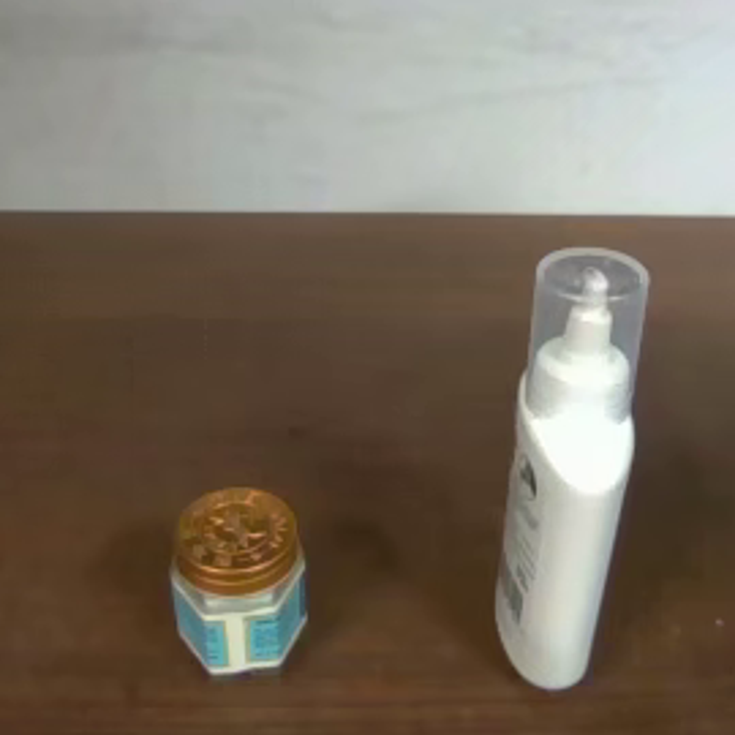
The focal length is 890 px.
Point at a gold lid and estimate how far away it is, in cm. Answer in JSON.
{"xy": [238, 545], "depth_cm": 27.4}
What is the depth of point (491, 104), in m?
0.591
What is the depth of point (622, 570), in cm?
33.2
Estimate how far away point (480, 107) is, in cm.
59.2
